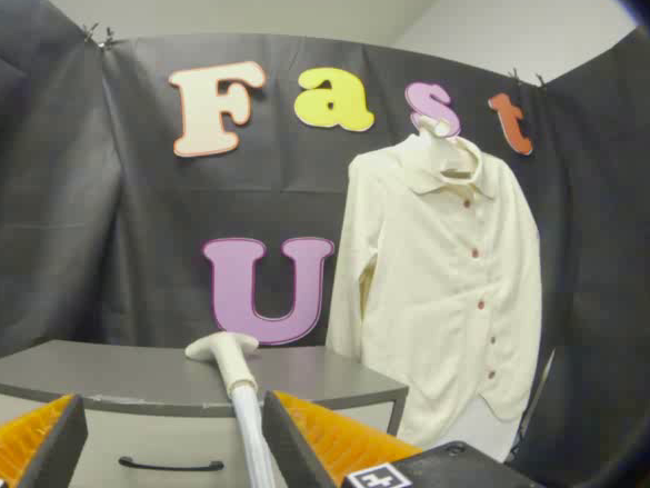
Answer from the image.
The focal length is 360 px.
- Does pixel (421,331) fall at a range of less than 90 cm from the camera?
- Yes.
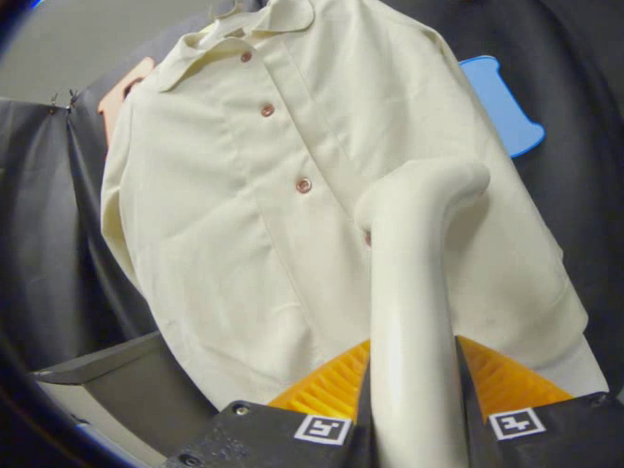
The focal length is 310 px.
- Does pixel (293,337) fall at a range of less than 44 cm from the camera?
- Yes.
